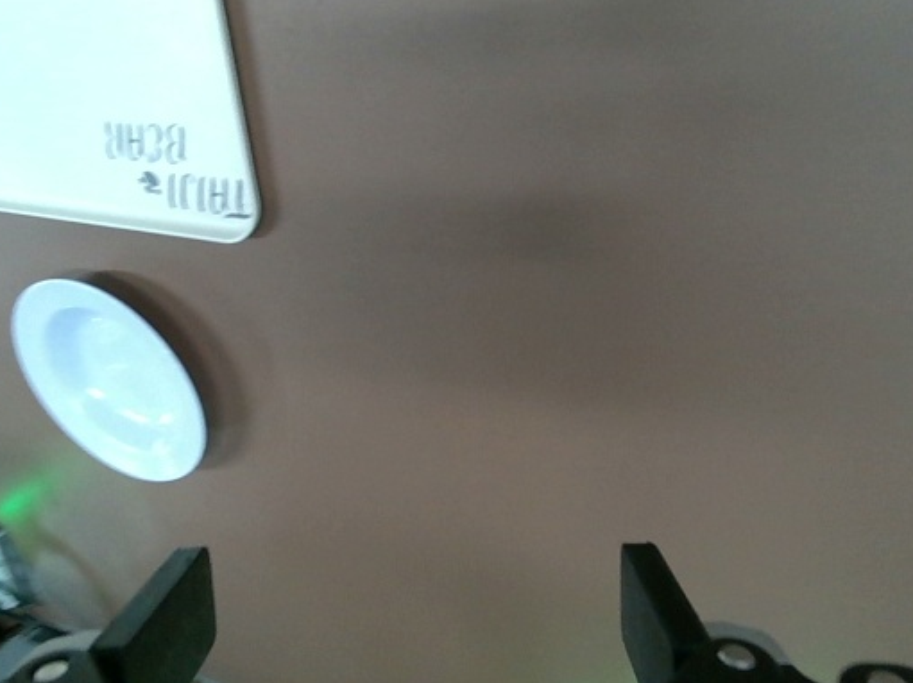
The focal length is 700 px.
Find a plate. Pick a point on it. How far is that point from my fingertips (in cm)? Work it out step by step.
Where the fingertips would meet: pixel (418, 555), depth ≈ 16.4 cm
Plate: pixel (108, 379), depth ≈ 67.5 cm
Ahead = object depth − fingertip depth = 67.5 − 16.4 = 51.1 cm
Right of the fingertips ≈ -33.8 cm
Down from the fingertips ≈ 1.5 cm
Distance = √(ahead² + right² + down²) = √(51.1² + (-33.8)² + 1.5²) = 61.3 cm
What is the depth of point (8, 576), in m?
0.997
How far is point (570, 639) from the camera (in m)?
0.591
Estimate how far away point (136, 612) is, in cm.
12.0
